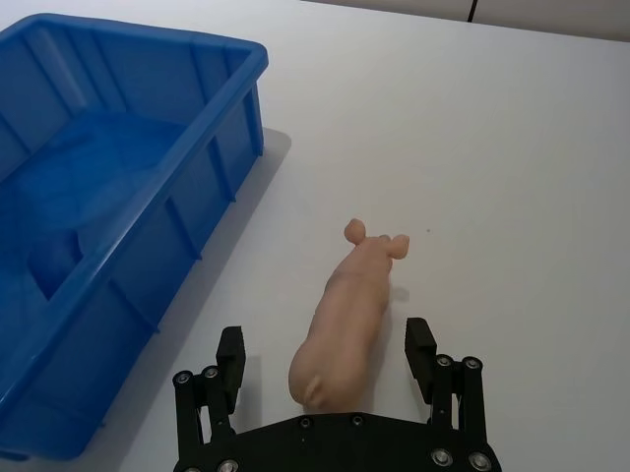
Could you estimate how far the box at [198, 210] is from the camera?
About 8.6 inches
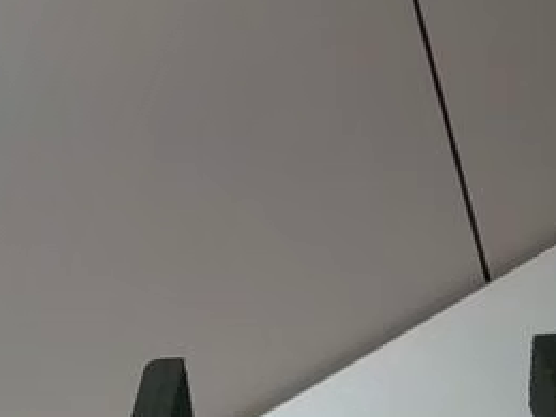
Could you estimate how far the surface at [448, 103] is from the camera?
About 22.9 inches
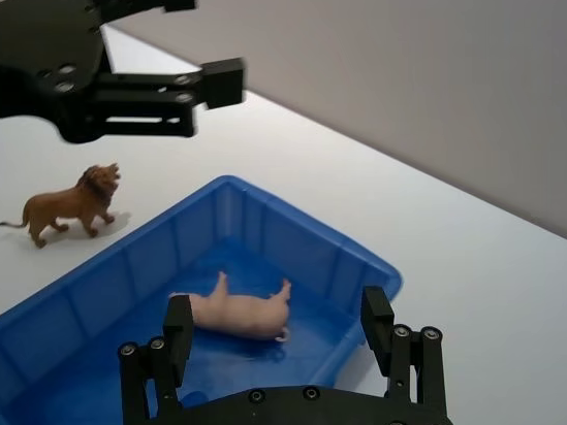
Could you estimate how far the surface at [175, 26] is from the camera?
About 27.6 inches
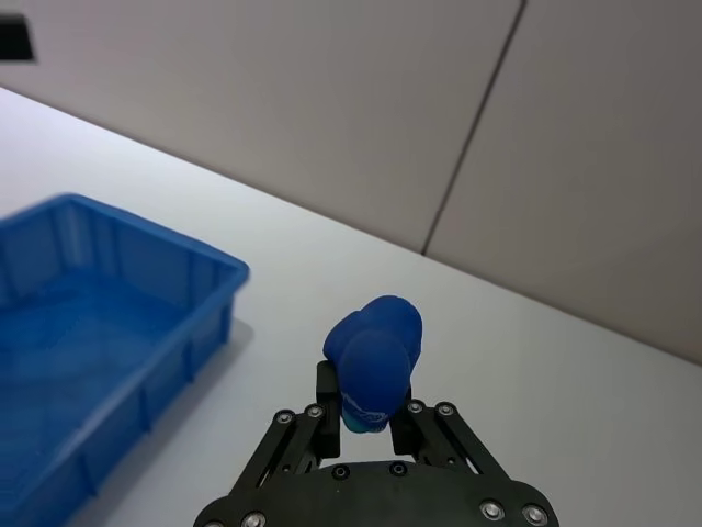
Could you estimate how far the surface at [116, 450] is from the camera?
About 10.4 inches
